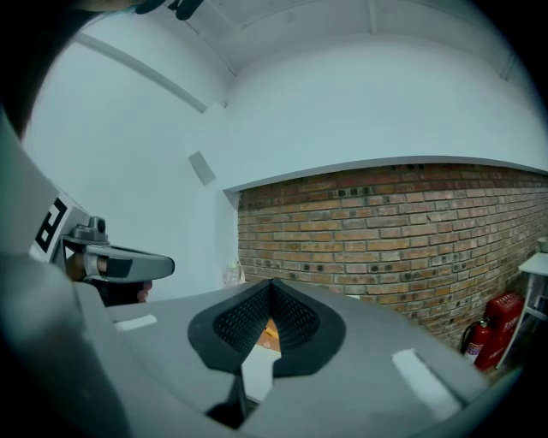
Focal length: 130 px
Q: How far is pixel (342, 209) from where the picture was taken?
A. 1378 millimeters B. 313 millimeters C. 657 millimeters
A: C
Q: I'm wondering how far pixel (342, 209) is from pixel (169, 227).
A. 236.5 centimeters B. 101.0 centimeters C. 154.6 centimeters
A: B
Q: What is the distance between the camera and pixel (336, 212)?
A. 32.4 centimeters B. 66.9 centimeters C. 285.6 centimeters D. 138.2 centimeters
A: B
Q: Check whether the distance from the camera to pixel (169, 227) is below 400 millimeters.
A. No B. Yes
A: A
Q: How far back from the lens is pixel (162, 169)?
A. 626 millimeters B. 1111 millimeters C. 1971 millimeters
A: A
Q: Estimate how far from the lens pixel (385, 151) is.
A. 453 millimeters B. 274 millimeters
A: A
